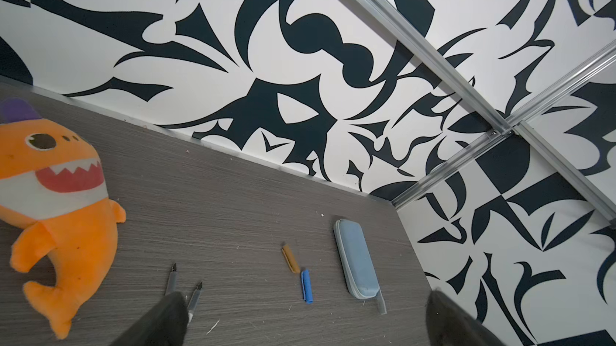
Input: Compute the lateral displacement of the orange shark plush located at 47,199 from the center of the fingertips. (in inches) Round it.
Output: Close to 11 inches to the left.
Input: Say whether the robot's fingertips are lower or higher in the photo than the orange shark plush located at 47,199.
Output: In the photo, the robot's fingertips appear lower than the orange shark plush located at 47,199.
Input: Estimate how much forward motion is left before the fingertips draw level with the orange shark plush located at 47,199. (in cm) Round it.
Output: 16 centimetres or so.
